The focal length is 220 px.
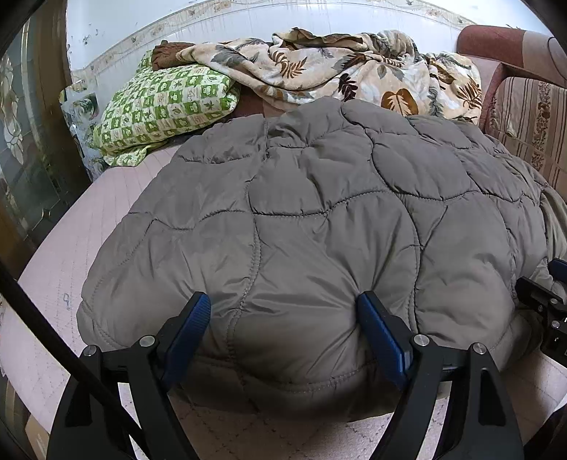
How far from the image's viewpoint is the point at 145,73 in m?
0.529

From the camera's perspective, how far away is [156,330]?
9.1 centimetres

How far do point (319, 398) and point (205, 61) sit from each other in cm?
68.2

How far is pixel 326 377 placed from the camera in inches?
3.09

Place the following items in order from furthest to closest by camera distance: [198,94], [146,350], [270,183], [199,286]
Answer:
[198,94] > [270,183] > [199,286] > [146,350]

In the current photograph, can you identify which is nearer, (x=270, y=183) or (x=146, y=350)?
(x=146, y=350)

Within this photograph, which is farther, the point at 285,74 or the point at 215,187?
the point at 285,74

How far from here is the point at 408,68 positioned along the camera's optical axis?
19.30 inches

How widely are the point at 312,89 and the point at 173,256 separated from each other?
0.571m

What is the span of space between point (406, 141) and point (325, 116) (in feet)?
0.302

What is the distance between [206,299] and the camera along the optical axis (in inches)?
3.96

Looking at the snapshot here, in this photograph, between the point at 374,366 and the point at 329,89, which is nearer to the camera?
the point at 374,366

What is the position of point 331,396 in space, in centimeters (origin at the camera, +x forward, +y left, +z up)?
(7.7, -2.1, -7.3)

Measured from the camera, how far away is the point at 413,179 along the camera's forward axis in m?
0.121

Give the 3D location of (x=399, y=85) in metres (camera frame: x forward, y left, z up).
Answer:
(0.475, -0.327, 0.413)

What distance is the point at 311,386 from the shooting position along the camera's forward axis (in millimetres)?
78

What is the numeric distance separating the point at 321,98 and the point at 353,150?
0.136m

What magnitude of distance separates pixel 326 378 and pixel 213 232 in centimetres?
10.2

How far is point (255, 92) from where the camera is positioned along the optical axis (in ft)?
1.677

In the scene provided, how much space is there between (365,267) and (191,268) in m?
0.092

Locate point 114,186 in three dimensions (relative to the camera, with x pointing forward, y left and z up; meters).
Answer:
(0.471, 0.458, 0.122)

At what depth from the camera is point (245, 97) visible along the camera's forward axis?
21.47 inches

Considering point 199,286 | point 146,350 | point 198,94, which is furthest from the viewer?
point 198,94
